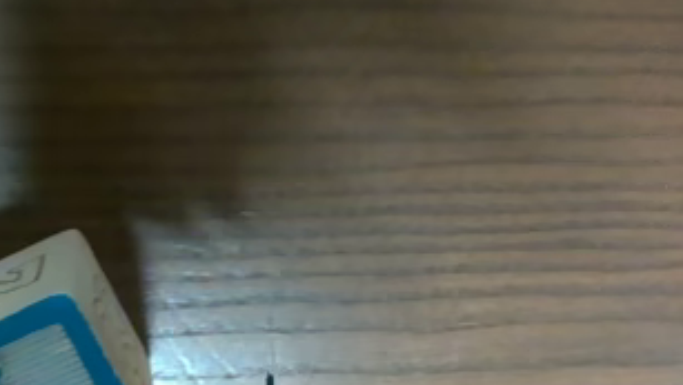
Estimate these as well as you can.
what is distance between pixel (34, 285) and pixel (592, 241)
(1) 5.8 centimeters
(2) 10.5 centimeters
2
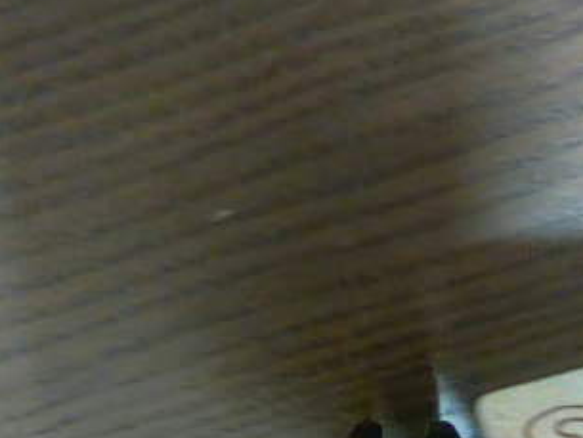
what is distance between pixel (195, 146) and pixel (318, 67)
2.0 centimeters
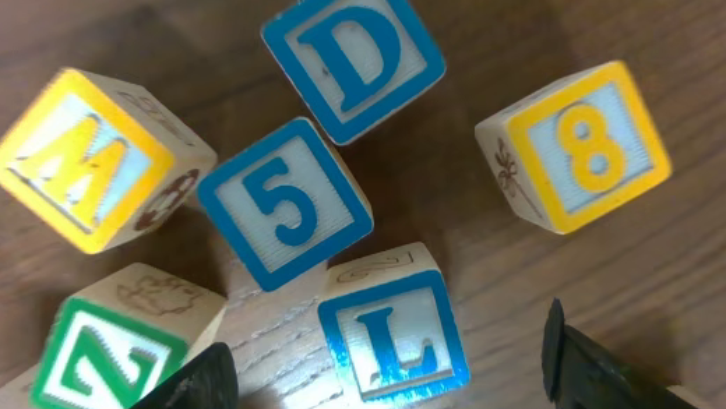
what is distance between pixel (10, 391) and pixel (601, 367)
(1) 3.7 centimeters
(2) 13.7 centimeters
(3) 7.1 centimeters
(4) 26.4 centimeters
2
